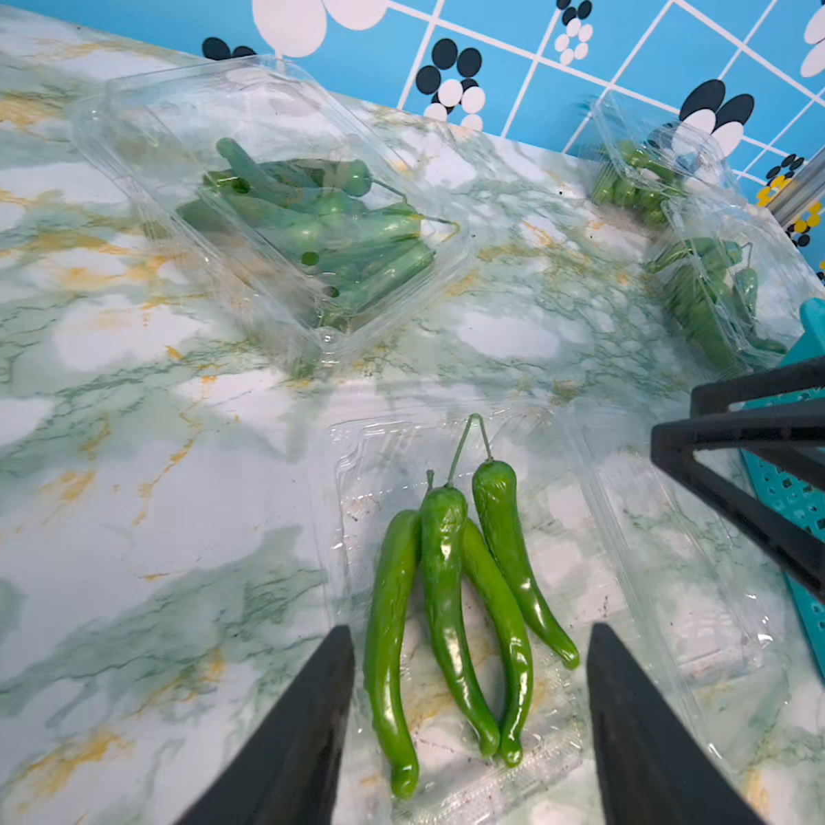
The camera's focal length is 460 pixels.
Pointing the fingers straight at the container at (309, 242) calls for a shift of 76 mm to the left and 45 mm up.
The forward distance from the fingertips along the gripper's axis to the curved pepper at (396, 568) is 89 mm.
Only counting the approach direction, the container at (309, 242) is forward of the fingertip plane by 173 mm.
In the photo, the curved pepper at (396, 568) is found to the left of the gripper.
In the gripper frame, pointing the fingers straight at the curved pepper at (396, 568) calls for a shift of 30 mm to the left and 75 mm down.
